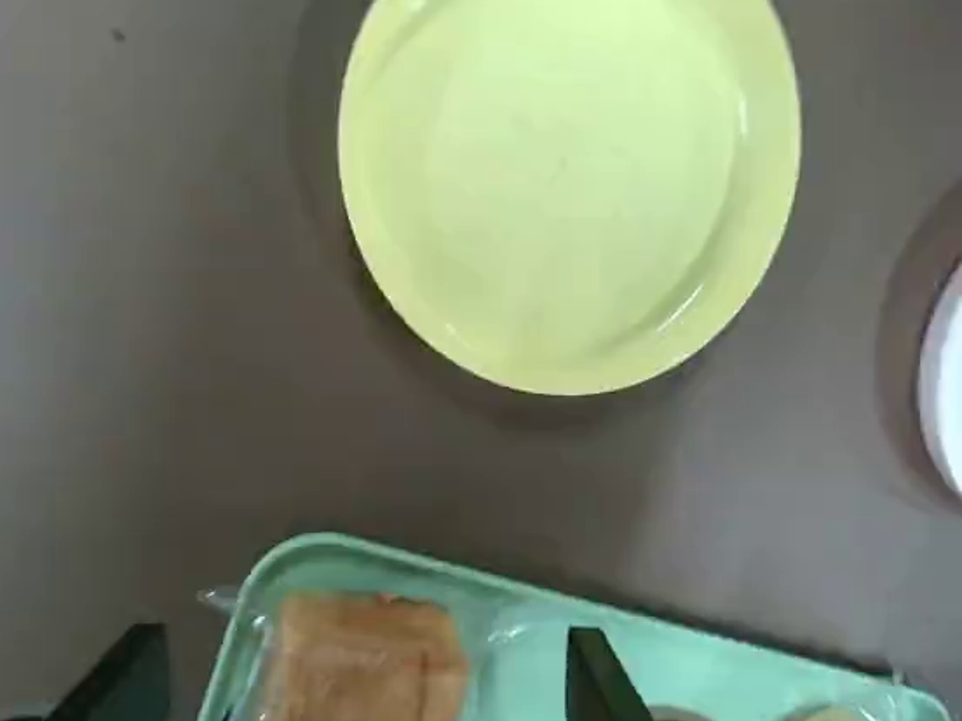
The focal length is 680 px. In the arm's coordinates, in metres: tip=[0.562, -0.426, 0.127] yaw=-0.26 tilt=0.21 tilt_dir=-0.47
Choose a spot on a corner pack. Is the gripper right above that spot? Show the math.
Corner pack: pixel (359, 695)
Where the gripper would land: (330, 488)
Error right in the picture ≈ 0.006 m
Error up in the picture ≈ -0.067 m
Picture right, in the arm's axes = (cos(yaw), sin(yaw)) = (cos(-0.26), sin(-0.26)) = (0.966, -0.257)
Picture up, in the arm's axes = (-sin(yaw), cos(yaw)) = (0.257, 0.966)
Move = error right × picture right + error up × picture up = 0.006 × (0.966, -0.257) + (-0.067) × (0.257, 0.966) = (-0.011, -0.066) m
Target = tip + move = (0.562, -0.426) + (-0.011, -0.066) = (0.551, -0.492) m
Distance to move = √((-0.011)² + (-0.066)²) = 0.067 m
Lined up (within 0.02 m)? 0.067 ≥ 0.02, so no
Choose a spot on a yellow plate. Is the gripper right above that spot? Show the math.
Yellow plate: pixel (569, 173)
Where the gripper would land: (330, 488)
Error right in the picture ≈ 0.097 m
Error up in the picture ≈ 0.126 m
Picture right, in the arm's axes = (cos(yaw), sin(yaw)) = (cos(-0.26), sin(-0.26)) = (0.966, -0.257)
Picture up, in the arm's axes = (-sin(yaw), cos(yaw)) = (0.257, 0.966)
Move = error right × picture right + error up × picture up = 0.097 × (0.966, -0.257) + 0.126 × (0.257, 0.966) = (0.126, 0.097) m
Target = tip + move = (0.562, -0.426) + (0.126, 0.097) = (0.688, -0.329) m
Distance to move = √(0.126² + 0.097²) = 0.159 m
Lined up (within 0.02 m)? 0.159 ≥ 0.02, so no
